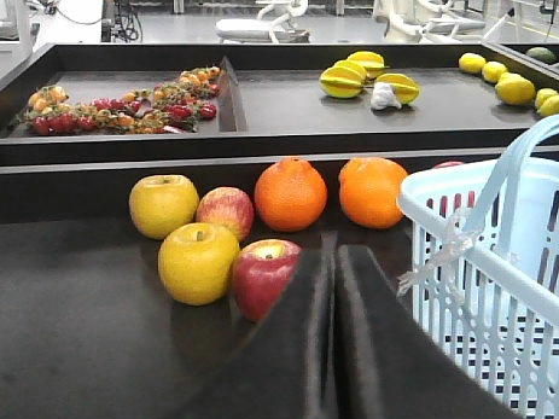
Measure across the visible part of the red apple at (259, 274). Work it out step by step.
Actual size ≈ 7.7 cm
Opposite edges: (241, 312), (277, 239)
Apparent size = √((277 - 241)² + (312 - 239)²) = 81 px
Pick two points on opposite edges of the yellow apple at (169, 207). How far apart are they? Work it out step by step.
Actual size ≈ 7.7 cm
Opposite edges: (129, 207), (196, 207)
Apparent size = 196 - 129 = 67 px
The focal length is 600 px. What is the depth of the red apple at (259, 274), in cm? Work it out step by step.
Depth = focal length · actual size / apparent size = 600 · 7.7 / 81 = 57.0 cm
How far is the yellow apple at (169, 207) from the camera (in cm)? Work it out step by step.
Depth = focal length · actual size / apparent size = 600 · 7.7 / 67 = 69.0 cm
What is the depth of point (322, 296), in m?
0.094
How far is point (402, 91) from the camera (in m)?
1.298
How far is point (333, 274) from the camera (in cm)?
10.4
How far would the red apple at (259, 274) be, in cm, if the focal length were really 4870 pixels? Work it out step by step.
Depth = focal length · actual size / apparent size = 4870 · 7.7 / 81 = 463.0 cm
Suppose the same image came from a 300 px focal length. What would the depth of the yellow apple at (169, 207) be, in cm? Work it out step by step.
Depth = focal length · actual size / apparent size = 300 · 7.7 / 67 = 34.5 cm
